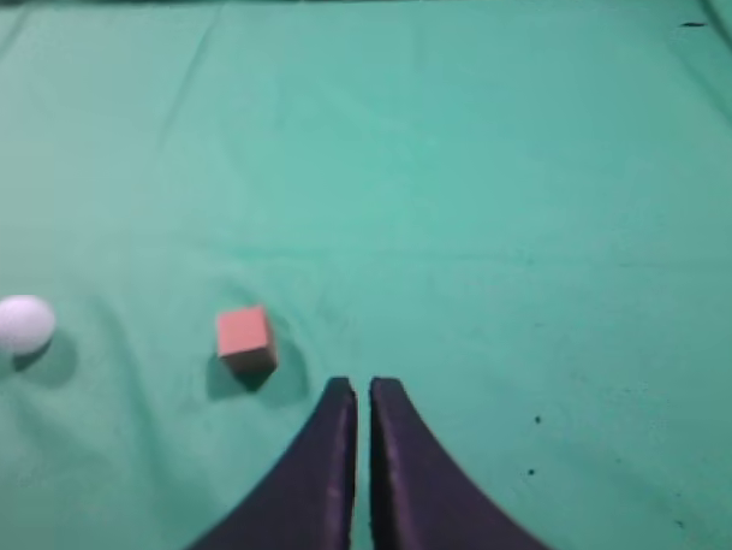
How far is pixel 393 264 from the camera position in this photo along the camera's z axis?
43.5 centimetres

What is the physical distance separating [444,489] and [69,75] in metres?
0.65

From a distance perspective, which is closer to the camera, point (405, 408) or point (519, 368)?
point (405, 408)

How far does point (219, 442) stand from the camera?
1.206 ft

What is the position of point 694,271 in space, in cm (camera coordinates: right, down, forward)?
(22.8, -0.3, 41.4)

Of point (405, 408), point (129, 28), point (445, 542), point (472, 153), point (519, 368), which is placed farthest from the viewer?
point (129, 28)

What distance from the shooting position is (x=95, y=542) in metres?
0.34

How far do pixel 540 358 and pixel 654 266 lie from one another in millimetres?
113

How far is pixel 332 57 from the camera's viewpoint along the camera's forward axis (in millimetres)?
584

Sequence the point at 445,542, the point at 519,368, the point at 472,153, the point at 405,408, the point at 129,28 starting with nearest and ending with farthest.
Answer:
1. the point at 445,542
2. the point at 405,408
3. the point at 519,368
4. the point at 472,153
5. the point at 129,28

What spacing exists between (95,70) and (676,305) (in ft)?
1.87

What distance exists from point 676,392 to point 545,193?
17.4 cm

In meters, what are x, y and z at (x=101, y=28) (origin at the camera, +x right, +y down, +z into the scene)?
(-0.290, -0.271, 0.643)

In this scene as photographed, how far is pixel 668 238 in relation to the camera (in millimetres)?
430

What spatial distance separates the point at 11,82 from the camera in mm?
595

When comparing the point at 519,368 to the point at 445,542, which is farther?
the point at 519,368

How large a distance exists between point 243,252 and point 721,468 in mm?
339

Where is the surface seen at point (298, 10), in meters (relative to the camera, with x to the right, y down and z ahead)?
(-0.073, -0.289, 0.637)

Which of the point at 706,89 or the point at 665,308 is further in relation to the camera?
the point at 706,89

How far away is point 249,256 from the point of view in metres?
0.45

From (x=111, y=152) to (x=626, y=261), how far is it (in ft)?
1.43

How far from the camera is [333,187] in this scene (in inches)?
19.01

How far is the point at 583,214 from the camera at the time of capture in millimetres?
449
